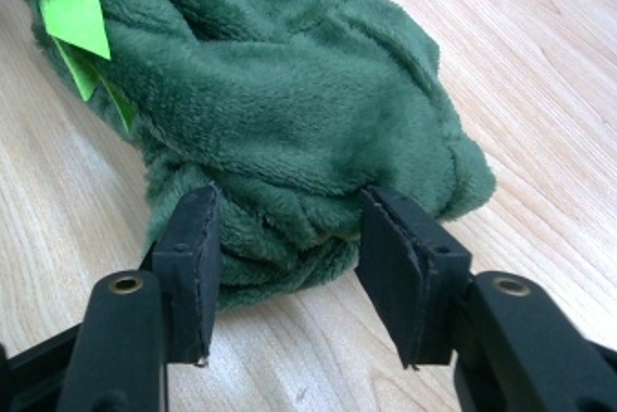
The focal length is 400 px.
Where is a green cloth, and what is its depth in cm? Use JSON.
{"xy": [273, 68], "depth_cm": 11.2}
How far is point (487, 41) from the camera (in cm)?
24.2
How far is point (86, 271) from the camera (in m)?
0.132
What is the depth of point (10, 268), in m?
0.128
